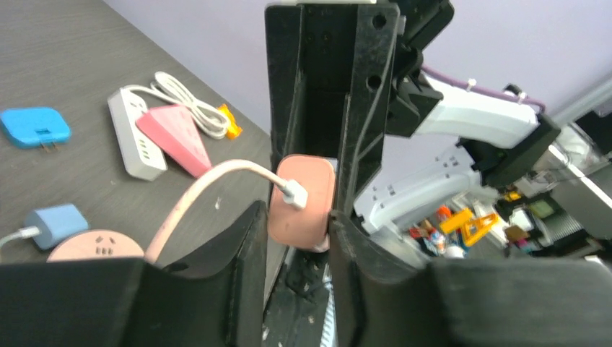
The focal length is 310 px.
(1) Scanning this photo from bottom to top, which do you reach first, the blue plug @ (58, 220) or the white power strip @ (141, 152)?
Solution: the blue plug
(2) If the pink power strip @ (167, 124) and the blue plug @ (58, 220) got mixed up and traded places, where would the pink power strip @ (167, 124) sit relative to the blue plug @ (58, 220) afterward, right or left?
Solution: left
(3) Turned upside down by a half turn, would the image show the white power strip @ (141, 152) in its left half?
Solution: no
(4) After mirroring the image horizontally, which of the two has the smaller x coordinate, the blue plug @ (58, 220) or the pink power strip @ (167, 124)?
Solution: the pink power strip
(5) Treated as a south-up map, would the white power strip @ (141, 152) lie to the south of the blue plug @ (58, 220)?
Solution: yes
